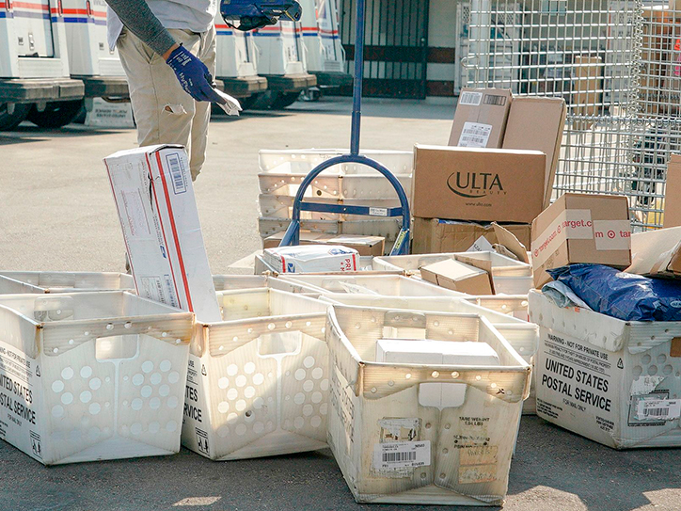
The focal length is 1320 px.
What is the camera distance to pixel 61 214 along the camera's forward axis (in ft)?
27.4

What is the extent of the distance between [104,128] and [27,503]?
1351 cm

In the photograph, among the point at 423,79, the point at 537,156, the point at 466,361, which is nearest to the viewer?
the point at 466,361

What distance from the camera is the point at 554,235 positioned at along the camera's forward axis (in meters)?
4.83

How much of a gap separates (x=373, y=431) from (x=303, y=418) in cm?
44

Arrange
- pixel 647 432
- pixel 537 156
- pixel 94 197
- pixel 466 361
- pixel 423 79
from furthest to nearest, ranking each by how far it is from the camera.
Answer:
pixel 423 79 → pixel 94 197 → pixel 537 156 → pixel 647 432 → pixel 466 361

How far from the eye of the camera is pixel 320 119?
20.2m

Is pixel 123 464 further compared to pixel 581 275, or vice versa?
pixel 581 275

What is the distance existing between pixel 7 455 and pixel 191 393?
21.8 inches

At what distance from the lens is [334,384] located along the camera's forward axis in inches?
146

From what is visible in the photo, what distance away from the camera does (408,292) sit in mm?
4341

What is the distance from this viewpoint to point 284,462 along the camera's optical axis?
3786mm

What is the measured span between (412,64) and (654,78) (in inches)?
870

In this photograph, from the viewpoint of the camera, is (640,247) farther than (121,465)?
Yes

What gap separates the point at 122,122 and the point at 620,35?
35.7 feet

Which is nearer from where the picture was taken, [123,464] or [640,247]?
[123,464]

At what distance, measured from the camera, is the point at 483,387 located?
341 centimetres

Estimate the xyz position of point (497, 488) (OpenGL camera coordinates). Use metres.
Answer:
(0.40, -0.60, -3.51)

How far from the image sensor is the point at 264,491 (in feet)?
11.5

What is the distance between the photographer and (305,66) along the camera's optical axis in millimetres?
22084

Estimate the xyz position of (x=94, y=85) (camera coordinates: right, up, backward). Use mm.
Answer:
(-2791, 1935, -14747)

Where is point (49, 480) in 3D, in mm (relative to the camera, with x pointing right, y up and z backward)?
(-777, -603, -3498)

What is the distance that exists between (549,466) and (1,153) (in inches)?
364
